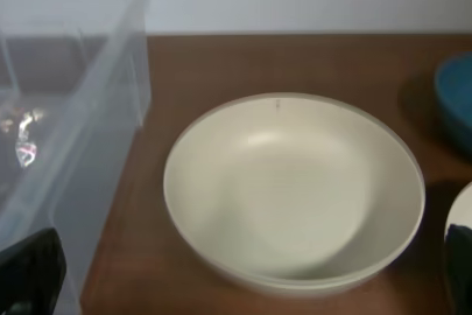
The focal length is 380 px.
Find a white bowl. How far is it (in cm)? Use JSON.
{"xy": [296, 186], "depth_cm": 35.0}
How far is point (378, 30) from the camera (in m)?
0.617
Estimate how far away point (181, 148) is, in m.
0.330
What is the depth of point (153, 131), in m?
0.421
